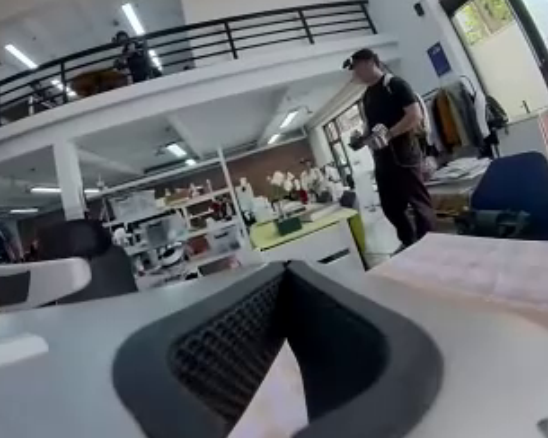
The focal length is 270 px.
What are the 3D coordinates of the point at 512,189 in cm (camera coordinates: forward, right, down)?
(91.8, 99.9, -5.5)

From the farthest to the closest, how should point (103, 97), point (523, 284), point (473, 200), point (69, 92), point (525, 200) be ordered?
point (69, 92)
point (103, 97)
point (473, 200)
point (525, 200)
point (523, 284)

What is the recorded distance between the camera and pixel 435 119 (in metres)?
3.136

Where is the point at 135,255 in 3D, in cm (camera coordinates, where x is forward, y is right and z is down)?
(376.3, -193.1, 59.2)

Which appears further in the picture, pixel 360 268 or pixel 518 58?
pixel 518 58

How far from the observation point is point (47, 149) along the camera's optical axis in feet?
10.657

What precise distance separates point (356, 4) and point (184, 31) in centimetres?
308.0

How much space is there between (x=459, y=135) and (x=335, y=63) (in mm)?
2058

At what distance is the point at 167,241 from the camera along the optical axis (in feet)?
11.281

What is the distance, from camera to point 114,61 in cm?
331.5

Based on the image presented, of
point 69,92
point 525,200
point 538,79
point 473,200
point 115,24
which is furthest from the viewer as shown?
point 115,24

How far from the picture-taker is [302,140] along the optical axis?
8.320 m

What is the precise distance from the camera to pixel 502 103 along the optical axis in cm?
267.7

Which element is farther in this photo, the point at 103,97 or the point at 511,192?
the point at 103,97

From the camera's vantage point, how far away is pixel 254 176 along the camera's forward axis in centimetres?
818.1

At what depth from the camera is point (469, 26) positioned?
2495mm

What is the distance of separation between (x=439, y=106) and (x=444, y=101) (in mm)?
108

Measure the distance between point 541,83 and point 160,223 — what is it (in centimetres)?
500.9

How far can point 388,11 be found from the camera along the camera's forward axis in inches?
130.52

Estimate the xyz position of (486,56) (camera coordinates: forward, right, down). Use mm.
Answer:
(2543, 2875, -1965)

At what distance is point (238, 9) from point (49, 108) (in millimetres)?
3481

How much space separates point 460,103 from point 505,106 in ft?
2.190

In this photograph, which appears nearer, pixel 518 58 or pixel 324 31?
pixel 518 58
